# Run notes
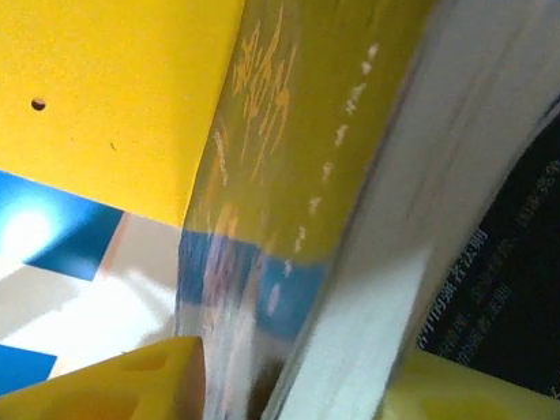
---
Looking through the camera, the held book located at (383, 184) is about 66 mm away.
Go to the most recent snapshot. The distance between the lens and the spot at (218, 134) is 231 mm.
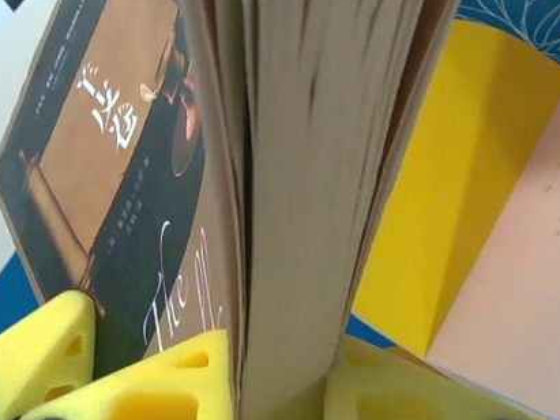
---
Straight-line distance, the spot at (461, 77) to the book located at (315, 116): 289 mm.
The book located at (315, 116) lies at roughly 58 mm from the camera.
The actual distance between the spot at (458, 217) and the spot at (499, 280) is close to 46 mm.
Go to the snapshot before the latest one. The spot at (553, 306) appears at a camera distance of 104 mm.
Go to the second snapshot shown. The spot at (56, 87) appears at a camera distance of 199 mm.
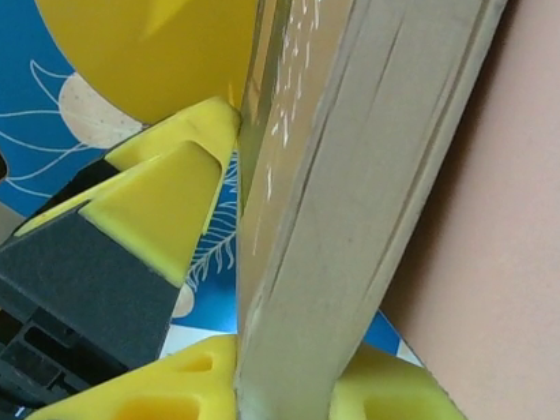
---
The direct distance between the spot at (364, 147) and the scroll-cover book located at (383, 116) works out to 4 mm.
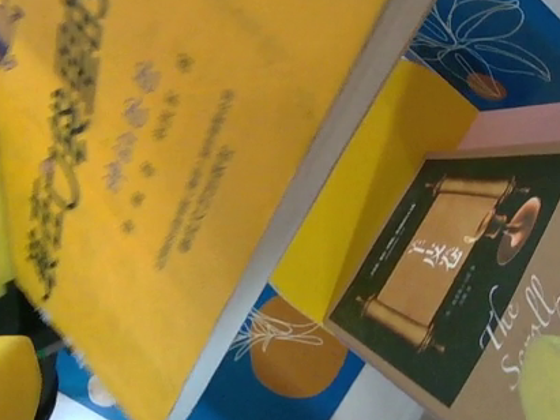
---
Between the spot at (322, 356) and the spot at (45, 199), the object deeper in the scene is the spot at (322, 356).
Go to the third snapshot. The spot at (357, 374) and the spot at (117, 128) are 608 mm apart.
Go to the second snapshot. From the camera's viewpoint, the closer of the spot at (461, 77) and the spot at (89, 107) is the spot at (89, 107).
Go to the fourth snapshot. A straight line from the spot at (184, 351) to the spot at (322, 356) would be 718 mm long.
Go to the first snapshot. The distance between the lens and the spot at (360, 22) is 82 mm.
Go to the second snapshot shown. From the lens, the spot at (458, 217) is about 311 mm away.
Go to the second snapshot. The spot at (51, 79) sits 202 mm from the camera.
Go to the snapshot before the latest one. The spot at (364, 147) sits 66 mm from the camera.
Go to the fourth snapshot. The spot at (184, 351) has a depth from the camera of 121 mm.
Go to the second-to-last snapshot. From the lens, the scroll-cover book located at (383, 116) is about 65 mm away.
